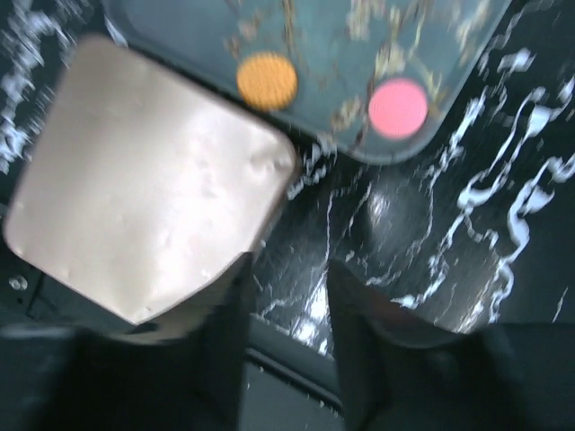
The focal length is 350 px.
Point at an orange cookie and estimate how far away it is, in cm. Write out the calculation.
Position in the image: (266, 75)
Opposite edges: (237, 81), (296, 81)
Apparent size = 296 - 237 = 59 px
Physical size ≈ 4.7 cm
Distance = focal length · physical size / apparent size = 350 · 4.7 / 59 = 27.9 cm
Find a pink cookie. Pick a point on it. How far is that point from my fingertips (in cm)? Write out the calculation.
Where the fingertips would meet: at (286, 265), depth ≈ 14.9 cm
Pink cookie: at (398, 103), depth ≈ 27.5 cm
Forward = object depth - fingertip depth = 27.5 - 14.9 = 12.6 cm
Right of the fingertips ≈ 8.6 cm
Down from the fingertips ≈ -11.0 cm
Straight-line distance = √(forward² + right² + down²) = √(12.6² + 8.6² + (-11.0)²) = 18.8 cm
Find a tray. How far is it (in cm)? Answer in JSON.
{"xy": [346, 45], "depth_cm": 28.3}
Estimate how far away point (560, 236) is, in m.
0.275
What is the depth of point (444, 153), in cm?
28.4
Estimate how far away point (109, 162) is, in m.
0.257
